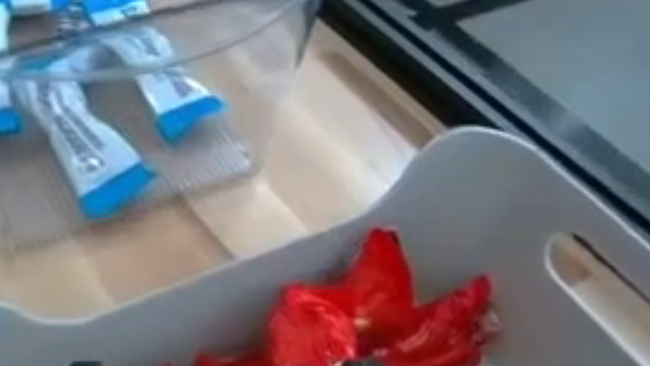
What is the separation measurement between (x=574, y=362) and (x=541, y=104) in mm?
1731

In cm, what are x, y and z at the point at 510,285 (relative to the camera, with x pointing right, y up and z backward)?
(6.0, -3.5, -27.3)

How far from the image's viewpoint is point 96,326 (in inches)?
8.47

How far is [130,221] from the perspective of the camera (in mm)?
317

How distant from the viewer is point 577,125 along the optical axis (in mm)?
1891

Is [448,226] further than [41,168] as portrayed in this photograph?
No

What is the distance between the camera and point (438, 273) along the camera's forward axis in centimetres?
28.3

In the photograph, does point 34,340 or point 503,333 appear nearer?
point 34,340

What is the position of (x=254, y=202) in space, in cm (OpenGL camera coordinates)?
(-3.1, -0.8, -33.8)

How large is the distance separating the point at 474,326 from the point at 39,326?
146 mm

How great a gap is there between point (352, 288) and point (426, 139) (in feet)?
0.483

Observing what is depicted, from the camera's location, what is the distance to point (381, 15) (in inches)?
17.28

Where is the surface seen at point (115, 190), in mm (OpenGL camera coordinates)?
(-86, -2, -312)

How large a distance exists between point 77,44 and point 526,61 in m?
1.910

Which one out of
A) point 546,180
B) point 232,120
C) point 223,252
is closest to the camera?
point 546,180

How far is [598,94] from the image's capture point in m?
1.985

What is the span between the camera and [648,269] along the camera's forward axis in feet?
0.784

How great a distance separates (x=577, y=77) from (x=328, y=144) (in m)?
1.761

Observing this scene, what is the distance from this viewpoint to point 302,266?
0.836 ft

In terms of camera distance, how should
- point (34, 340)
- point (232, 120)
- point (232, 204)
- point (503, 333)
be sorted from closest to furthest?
1. point (34, 340)
2. point (503, 333)
3. point (232, 204)
4. point (232, 120)

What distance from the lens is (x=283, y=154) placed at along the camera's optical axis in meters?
0.362

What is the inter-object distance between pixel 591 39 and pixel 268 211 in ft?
6.452

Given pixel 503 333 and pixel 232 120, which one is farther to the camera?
pixel 232 120
